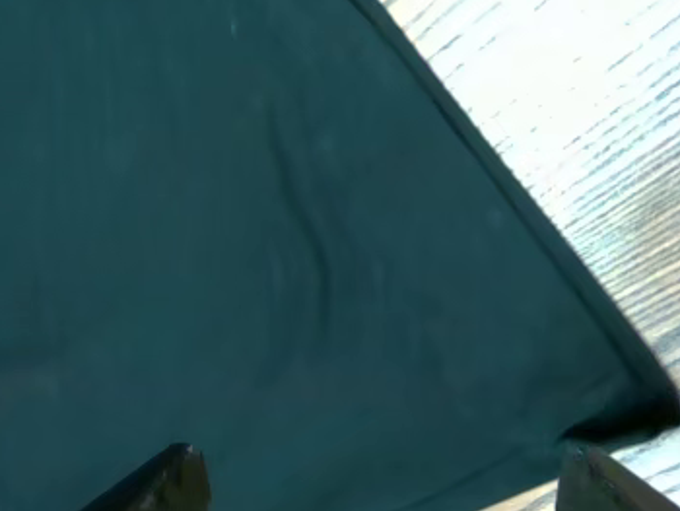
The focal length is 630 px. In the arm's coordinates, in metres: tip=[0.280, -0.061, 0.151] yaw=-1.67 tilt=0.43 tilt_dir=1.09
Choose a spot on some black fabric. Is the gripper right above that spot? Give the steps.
Black fabric: at (156, 222)
Going straight down, the gripper lands at: (551, 236)
Gap right in the image ≈ -0.196 m
Gap up in the image ≈ -0.014 m (measured in the arm's xy plane; from this camera angle, the point appears above the landing spot)
Image right, in the arm's axes = (cos(yaw), sin(yaw)) = (cos(-1.67), sin(-1.67)) = (-0.099, -0.995)
Image up, in the arm's axes = (-sin(yaw), cos(yaw)) = (0.995, -0.099)
Move = gap right × image right + gap up × image up = -0.196 × (-0.099, -0.995) + (-0.014) × (0.995, -0.099) = (0.005, 0.196) m
New position = tip + move = (0.280, -0.061) + (0.005, 0.196) = (0.285, 0.135) m
Distance to move = √(0.005² + 0.196²) = 0.196 m
Lined up (within 0.02 m)? 0.196 ≥ 0.02, so no
